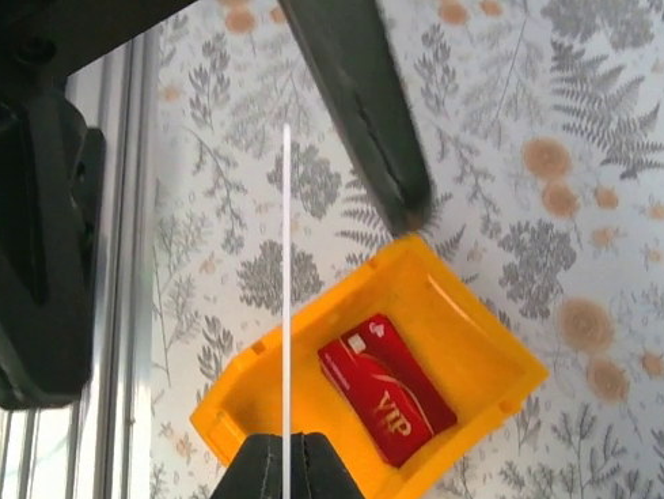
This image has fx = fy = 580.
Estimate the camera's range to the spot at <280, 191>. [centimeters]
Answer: 47.1 centimeters.
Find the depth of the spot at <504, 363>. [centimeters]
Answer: 35.6 centimeters.
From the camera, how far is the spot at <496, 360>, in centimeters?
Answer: 36.1 centimeters.
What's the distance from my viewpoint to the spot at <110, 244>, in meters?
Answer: 0.438 meters.
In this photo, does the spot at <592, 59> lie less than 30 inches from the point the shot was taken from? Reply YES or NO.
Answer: YES.
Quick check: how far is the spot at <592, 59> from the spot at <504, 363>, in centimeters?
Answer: 34.8 centimeters.
